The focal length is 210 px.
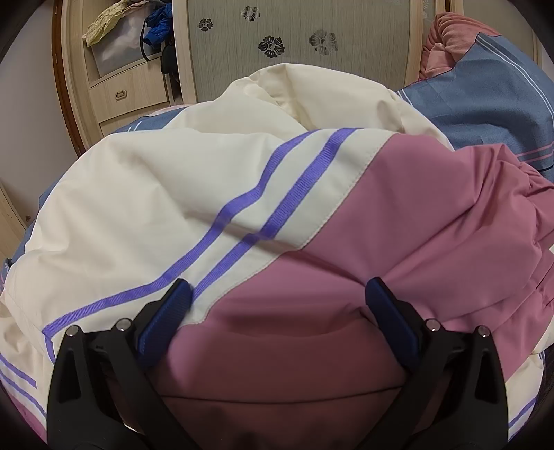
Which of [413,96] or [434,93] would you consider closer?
[434,93]

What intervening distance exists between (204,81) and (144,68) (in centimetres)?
29.5

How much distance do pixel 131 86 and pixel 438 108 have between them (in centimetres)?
102.0

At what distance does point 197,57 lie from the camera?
1.640ft

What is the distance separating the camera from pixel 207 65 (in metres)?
0.52

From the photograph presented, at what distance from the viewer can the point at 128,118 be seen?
68.5cm

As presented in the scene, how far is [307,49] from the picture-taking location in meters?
0.49

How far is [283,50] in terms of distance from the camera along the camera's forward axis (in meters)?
0.50

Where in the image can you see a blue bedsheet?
(499, 114)

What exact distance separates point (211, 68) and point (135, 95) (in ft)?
1.24

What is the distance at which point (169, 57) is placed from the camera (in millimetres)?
496

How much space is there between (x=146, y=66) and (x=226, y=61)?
0.34m

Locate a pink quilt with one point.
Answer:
[446, 41]

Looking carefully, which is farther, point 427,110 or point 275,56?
point 275,56

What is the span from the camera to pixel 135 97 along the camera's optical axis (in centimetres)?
61.9

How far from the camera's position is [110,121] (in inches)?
26.62

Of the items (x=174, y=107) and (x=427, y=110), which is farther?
(x=174, y=107)

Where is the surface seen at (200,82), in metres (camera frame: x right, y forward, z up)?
(-0.253, 0.567, 0.462)

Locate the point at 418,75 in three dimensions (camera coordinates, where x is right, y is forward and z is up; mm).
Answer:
(495, 489, 510)
